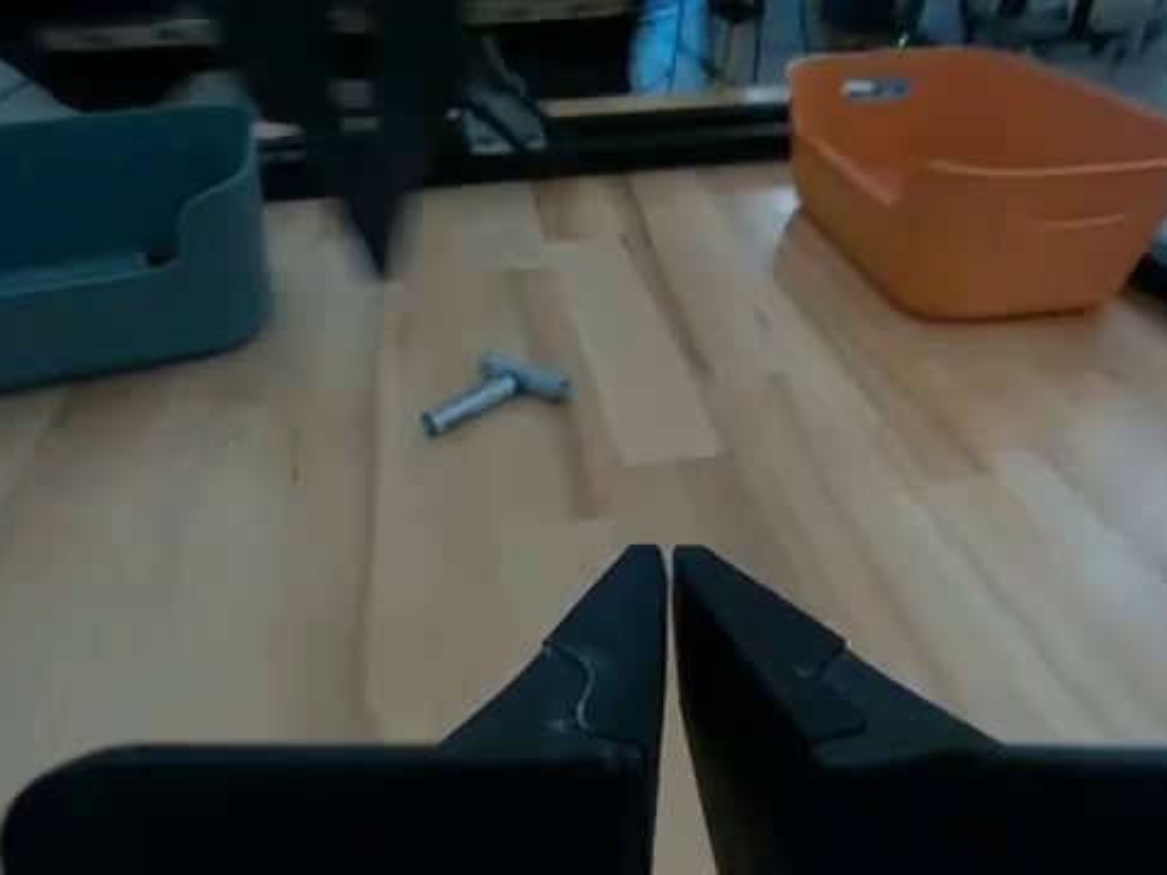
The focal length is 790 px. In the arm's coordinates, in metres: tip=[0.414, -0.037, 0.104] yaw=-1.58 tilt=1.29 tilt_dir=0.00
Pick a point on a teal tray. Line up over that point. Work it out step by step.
Teal tray: at (35, 253)
Where the gripper would land: below the picture
Gap right in the picture ~ -0.307 m
Gap up in the picture ~ 0.315 m
Picture right, in the arm's axes = (cos(yaw), sin(yaw)) = (cos(-1.58), sin(-1.58)) = (-0.009, -1.000)
Picture up, in the arm's axes = (-sin(yaw), cos(yaw)) = (1.000, -0.009)
Move = gap right * picture right + gap up * picture up = -0.307 * (-0.009, -1.000) + 0.315 * (1.000, -0.009) = (0.318, 0.304) m
Goal = tip + move = (0.414, -0.037) + (0.318, 0.304) = (0.732, 0.267) m
Distance to move = sqrt(0.318**2 + 0.304**2) = 0.440 m
Lined up before the move (within 0.02 m)? 0.440 >= 0.02, so no
